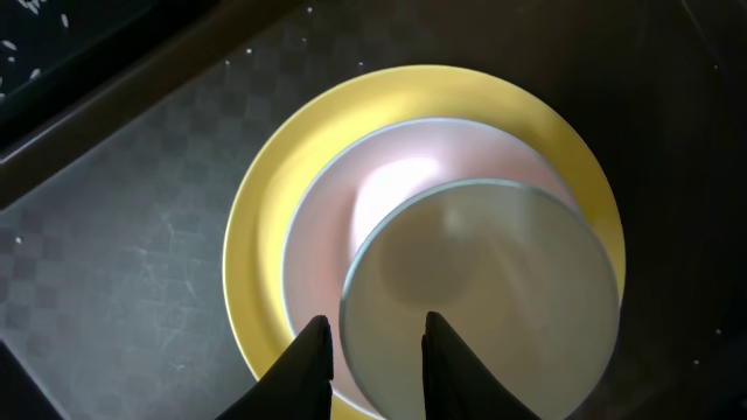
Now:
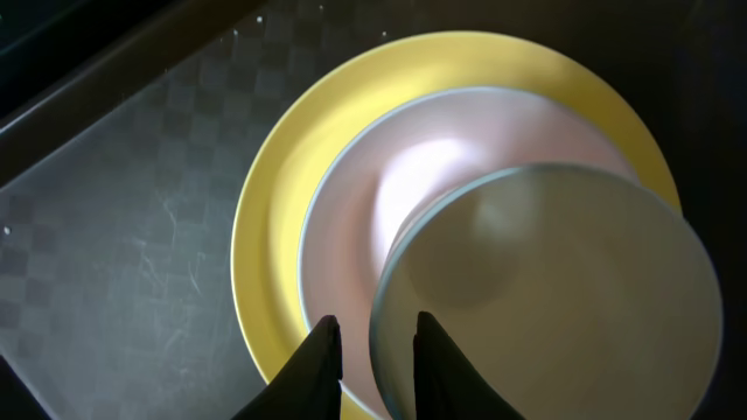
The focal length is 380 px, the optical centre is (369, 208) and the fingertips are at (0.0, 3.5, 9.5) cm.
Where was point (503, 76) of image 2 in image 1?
[467, 108]
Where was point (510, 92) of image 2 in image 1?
[472, 123]
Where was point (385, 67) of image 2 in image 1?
[362, 96]
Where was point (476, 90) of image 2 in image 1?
[443, 120]
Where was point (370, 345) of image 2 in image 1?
[341, 339]
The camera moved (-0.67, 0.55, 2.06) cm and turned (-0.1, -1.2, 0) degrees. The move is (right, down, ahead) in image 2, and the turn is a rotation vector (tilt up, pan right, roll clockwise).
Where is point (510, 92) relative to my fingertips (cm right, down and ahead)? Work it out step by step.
Same point in image 1: (472, 123)
Lens distortion: small
Without the rotation = (472, 123) rotated by (0.1, 1.2, 0) degrees = (481, 122)
Parallax in y = 122 - 92 = 30 px
Pixels from centre = 122 - 208 = -86 px
Depth = (focal length × move down - pixels from centre × move ahead) / parallax = (380 × 0.55 - (-86) × 2.06) / 30 = (209 - (-177.16)) / 30 = 386.16 / 30 = 12.9 cm
Right of the camera = (x - centre x) × depth / focal length = (510 - 369) × 12.9 / 380 = 4.8 cm
Down from the camera = (y - centre y) × depth / focal length = (92 - 208) × 12.9 / 380 = -3.9 cm
Offset = (right, down, depth) - fingertips = (4.8, -3.9, 12.9) - (0.0, 3.5, 9.5) = (4.8, -7.4, 3.4) cm
Between the fingers? no
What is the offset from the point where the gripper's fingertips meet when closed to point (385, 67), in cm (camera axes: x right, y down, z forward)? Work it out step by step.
Same point in image 1: (362, 96)
Lens distortion: small
Without the rotation = (362, 96) rotated by (0.1, 1.2, 0) degrees = (370, 95)
Parallax in y = 95 - 67 = 28 px
Pixels from centre = 95 - 208 = -113 px
Depth = (focal length × move down - pixels from centre × move ahead) / parallax = (380 × 0.55 - (-113) × 2.06) / 28 = (209 - (-232.78)) / 28 = 441.78 / 28 = 15.8 cm
Right of the camera = (x - centre x) × depth / focal length = (385 - 369) × 15.8 / 380 = 0.7 cm
Down from the camera = (y - centre y) × depth / focal length = (67 - 208) × 15.8 / 380 = -5.9 cm
Offset = (right, down, depth) - fingertips = (0.7, -5.9, 15.8) - (0.0, 3.5, 9.5) = (0.7, -9.4, 6.3) cm
Between the fingers? no
